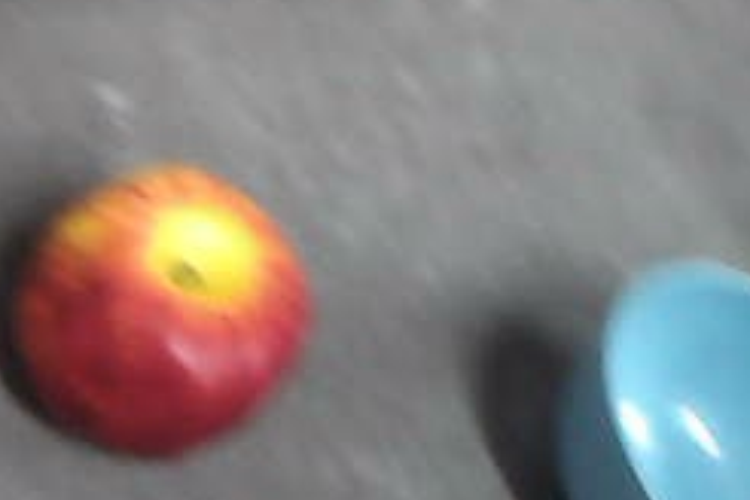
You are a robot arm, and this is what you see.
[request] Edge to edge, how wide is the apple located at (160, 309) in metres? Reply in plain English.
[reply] In reality, the apple located at (160, 309) is 0.080 metres wide.
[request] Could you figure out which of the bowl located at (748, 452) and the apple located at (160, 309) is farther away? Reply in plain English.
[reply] Comparing the bowl located at (748, 452) with the apple located at (160, 309), the object at greater depth is the bowl.
